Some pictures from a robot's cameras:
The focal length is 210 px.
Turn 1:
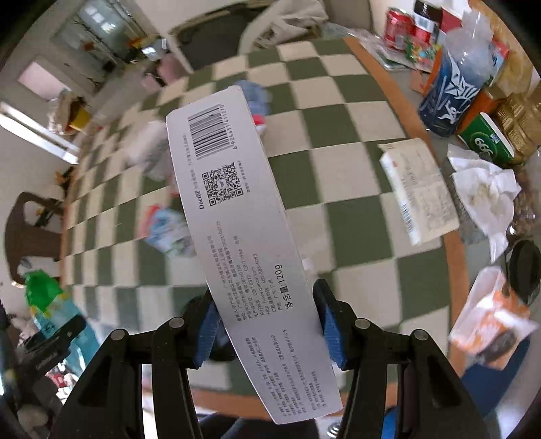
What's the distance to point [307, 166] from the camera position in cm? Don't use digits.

Twenty-six centimetres.

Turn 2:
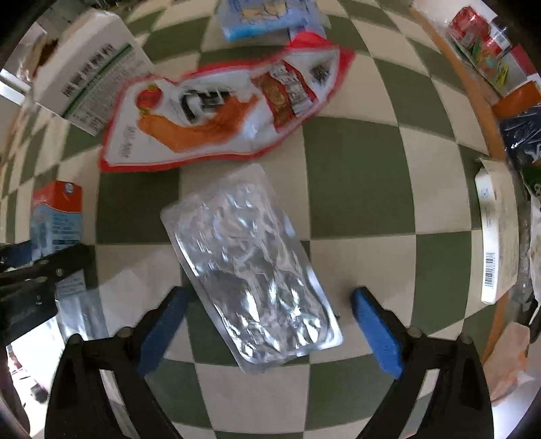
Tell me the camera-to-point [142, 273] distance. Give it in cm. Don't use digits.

Eleven centimetres.

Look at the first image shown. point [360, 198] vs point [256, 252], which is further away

Point [360, 198].

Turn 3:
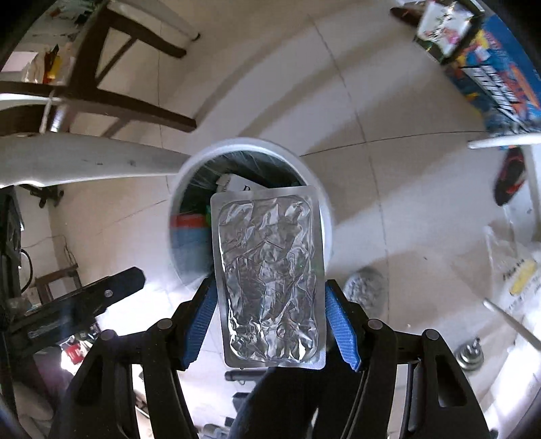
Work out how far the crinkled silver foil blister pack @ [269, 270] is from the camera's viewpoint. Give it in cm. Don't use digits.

Twelve centimetres.

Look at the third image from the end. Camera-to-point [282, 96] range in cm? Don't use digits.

Thirty centimetres.

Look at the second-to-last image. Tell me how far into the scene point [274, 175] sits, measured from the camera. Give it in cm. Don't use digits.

Eleven centimetres.

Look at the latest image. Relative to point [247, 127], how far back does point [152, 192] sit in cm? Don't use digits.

Fourteen centimetres.

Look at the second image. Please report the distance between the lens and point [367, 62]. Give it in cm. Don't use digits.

Twelve centimetres.

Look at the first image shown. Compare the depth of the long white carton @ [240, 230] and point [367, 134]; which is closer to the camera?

The long white carton @ [240, 230].

